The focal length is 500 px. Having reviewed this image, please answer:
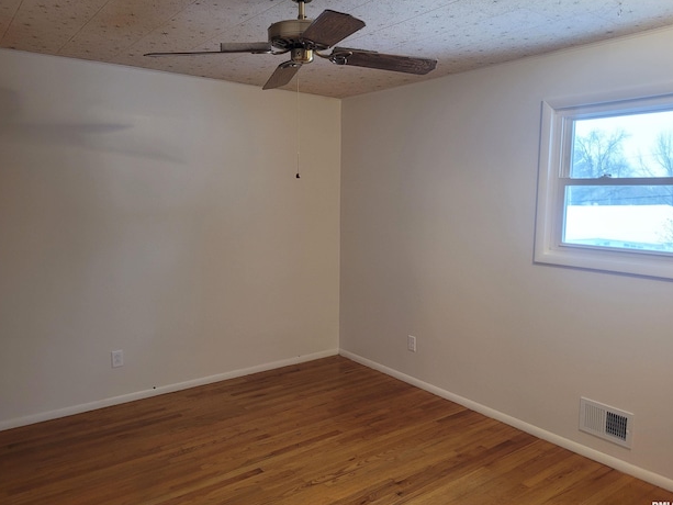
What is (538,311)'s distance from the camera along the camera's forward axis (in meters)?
3.11

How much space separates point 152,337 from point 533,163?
9.52 feet

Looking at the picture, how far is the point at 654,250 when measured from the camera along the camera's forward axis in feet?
8.66

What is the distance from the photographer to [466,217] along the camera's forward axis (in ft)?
11.5

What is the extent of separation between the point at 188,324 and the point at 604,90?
318 centimetres

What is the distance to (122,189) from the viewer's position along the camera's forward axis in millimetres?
3463

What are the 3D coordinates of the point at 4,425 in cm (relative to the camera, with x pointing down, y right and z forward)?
(110, -210, 317)

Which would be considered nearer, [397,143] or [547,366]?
[547,366]

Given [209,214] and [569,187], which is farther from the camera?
[209,214]

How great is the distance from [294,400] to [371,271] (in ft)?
4.22

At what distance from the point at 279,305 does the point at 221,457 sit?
1.61 meters

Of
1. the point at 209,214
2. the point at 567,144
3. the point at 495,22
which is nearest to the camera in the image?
the point at 495,22

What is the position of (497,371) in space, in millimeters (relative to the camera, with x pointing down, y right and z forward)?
(805, 1091, 3382)

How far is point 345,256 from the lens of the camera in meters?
4.61

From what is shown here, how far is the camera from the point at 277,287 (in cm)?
428

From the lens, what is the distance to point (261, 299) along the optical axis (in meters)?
4.20

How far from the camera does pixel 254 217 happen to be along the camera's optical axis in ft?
13.4

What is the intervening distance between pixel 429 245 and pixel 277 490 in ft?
6.68

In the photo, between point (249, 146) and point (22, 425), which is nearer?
point (22, 425)

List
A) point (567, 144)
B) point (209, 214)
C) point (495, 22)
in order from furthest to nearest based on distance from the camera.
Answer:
1. point (209, 214)
2. point (567, 144)
3. point (495, 22)

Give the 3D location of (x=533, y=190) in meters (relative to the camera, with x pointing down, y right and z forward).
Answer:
(-0.38, 1.22, 3.09)

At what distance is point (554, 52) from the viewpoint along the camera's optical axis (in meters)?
2.90

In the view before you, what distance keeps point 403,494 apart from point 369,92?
305 centimetres
